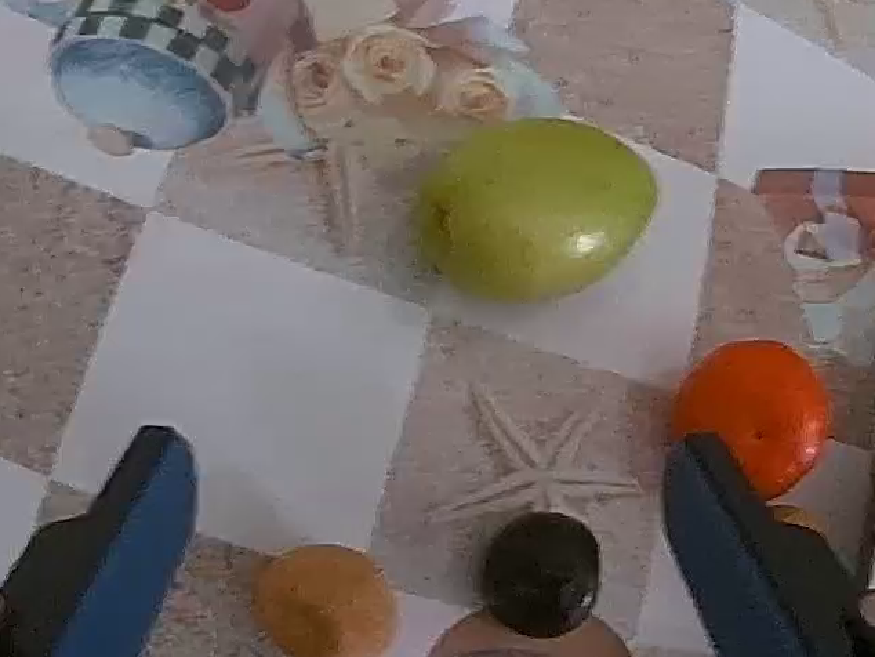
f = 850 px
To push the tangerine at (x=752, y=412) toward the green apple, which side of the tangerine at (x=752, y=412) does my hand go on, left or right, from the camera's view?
Right
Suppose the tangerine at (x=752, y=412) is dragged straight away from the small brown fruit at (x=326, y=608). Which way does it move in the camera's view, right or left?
Right
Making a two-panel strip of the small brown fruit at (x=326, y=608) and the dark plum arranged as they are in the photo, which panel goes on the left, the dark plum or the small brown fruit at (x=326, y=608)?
The small brown fruit
